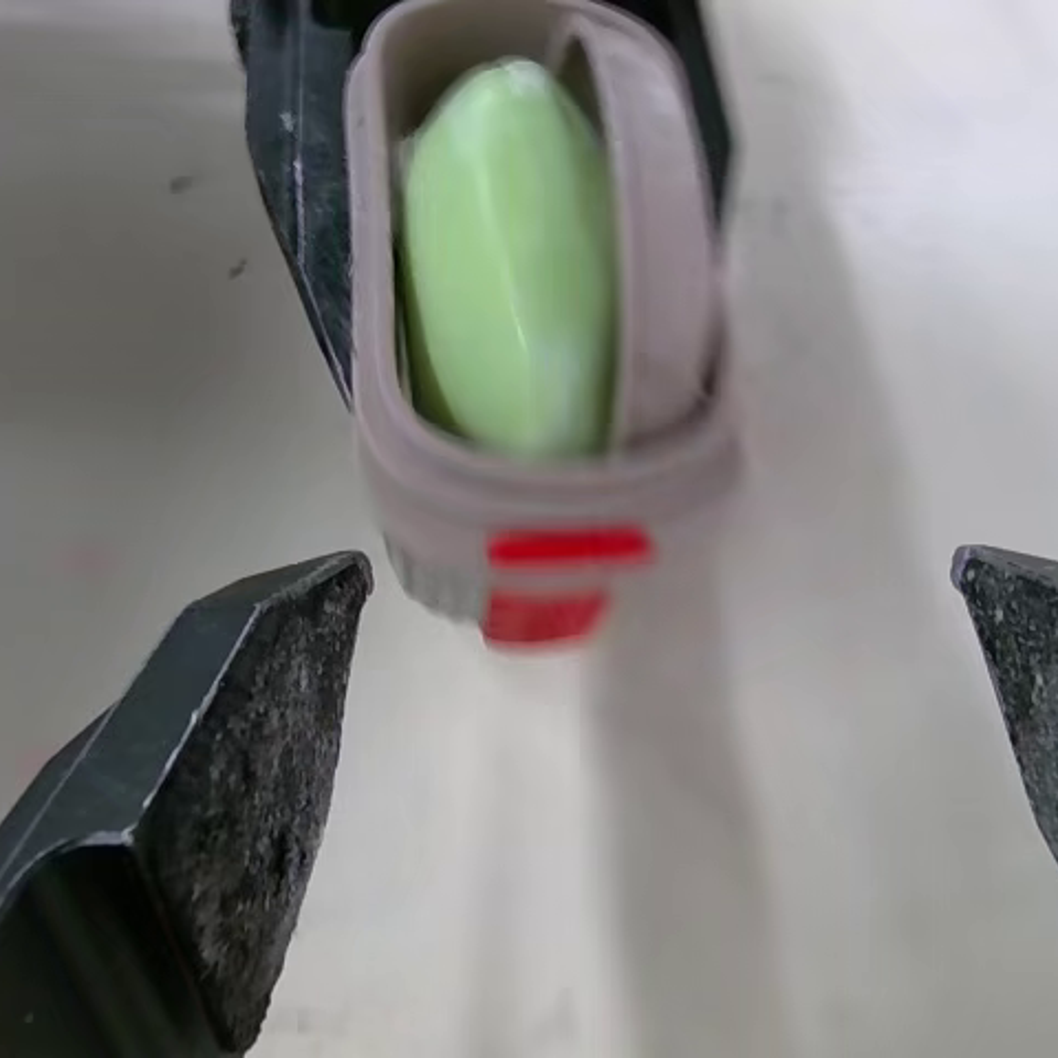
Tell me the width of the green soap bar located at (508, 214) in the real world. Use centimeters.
2.3 centimetres
